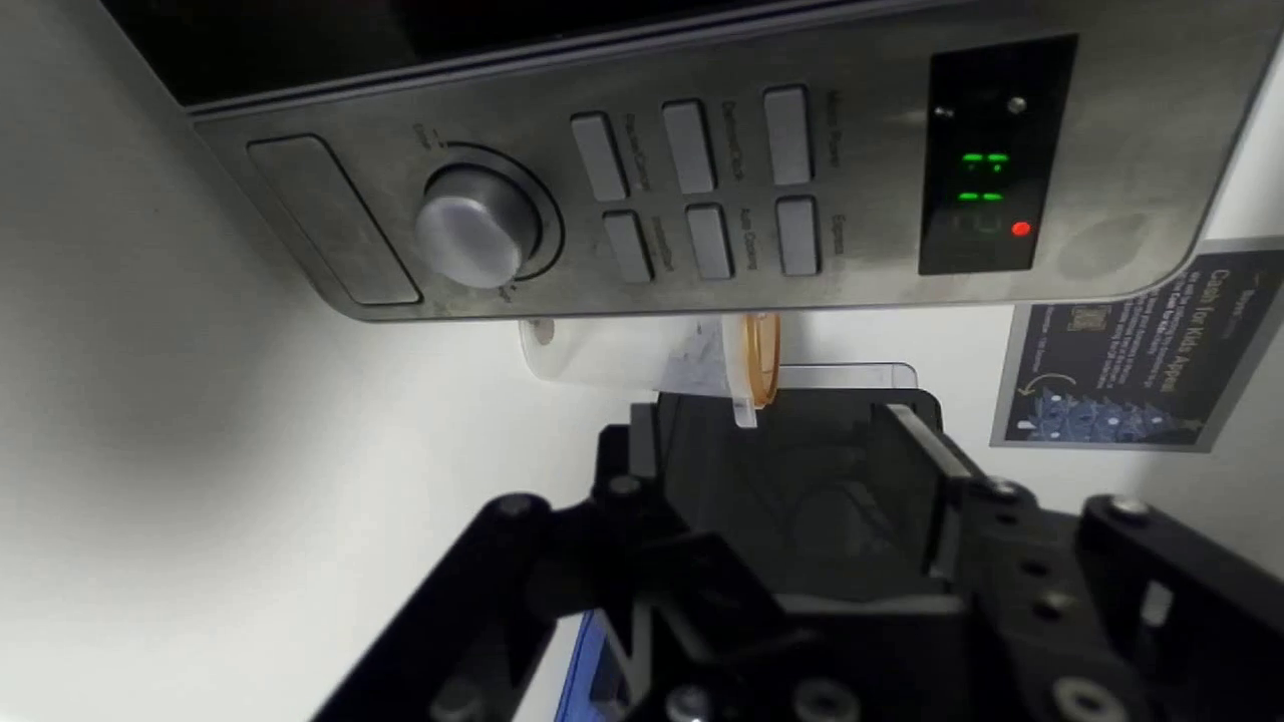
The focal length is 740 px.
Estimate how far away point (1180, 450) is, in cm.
80.9
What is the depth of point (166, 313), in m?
0.195
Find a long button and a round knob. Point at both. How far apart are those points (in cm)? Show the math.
Long button: pixel (590, 126), depth ≈ 15.9 cm
Round knob: pixel (478, 222), depth ≈ 17.4 cm
Offset across the image ≈ 3.3 cm
Depth offset = 17.4 - 15.9 = 1.5 cm
Straight-line distance = sqrt(offset across the image^2 + depth offset^2) = sqrt(3.3^2 + 1.5^2) = 3.6 cm
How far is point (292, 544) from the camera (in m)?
0.238
